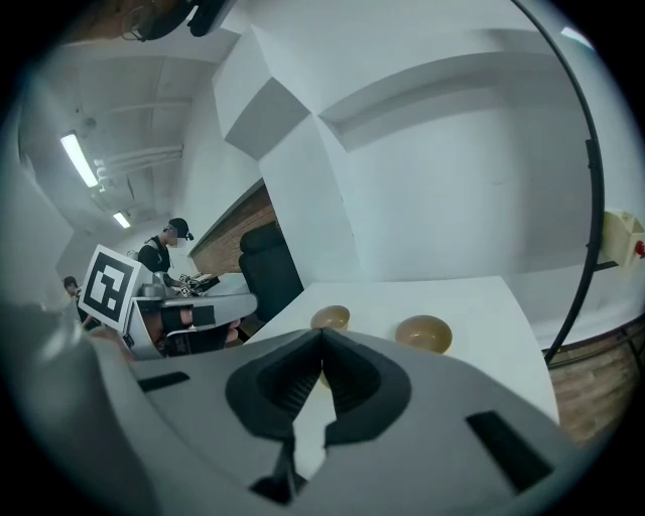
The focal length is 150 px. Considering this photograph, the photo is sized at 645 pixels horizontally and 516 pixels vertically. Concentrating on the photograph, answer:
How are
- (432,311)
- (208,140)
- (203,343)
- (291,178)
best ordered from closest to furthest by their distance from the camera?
1. (203,343)
2. (432,311)
3. (291,178)
4. (208,140)

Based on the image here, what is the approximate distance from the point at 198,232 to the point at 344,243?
2.507 meters

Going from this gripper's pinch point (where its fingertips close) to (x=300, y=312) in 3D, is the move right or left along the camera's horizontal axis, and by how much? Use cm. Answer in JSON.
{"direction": "left", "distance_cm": 6.7}

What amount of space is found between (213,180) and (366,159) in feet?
4.563

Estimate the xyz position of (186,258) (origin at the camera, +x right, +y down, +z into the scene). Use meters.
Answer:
(-3.788, 0.109, 3.526)

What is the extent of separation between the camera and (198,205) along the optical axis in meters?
1.651

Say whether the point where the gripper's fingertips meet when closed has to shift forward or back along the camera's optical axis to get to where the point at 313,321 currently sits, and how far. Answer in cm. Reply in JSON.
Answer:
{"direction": "forward", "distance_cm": 31.5}

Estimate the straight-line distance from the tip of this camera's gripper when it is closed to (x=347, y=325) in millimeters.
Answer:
321

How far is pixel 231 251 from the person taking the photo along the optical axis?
5.776 feet

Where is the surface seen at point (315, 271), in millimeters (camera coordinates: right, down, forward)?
(-22, 85, 760)

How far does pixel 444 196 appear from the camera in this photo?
0.474m

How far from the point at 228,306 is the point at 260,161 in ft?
2.661

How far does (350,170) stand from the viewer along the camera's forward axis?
24.93 inches

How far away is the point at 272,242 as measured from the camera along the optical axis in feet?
3.251

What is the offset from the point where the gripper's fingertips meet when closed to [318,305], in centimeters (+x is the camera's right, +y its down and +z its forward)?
(0.2, 14.2, 45.6)

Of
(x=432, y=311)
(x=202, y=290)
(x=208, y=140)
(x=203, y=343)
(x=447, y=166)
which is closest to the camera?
(x=203, y=343)

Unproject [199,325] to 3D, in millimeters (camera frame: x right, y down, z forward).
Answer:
(-117, 68, 117)

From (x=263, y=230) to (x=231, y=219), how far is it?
76.6cm

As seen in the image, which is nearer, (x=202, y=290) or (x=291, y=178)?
(x=291, y=178)

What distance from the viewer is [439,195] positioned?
0.484 metres

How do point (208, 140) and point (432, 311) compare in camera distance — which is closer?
point (432, 311)

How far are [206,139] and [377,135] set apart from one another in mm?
1566

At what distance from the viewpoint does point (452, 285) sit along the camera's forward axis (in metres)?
0.397

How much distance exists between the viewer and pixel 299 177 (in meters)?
0.612

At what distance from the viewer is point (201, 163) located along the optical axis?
1252 millimetres

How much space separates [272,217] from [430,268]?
3.461 feet

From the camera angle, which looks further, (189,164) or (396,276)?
(189,164)
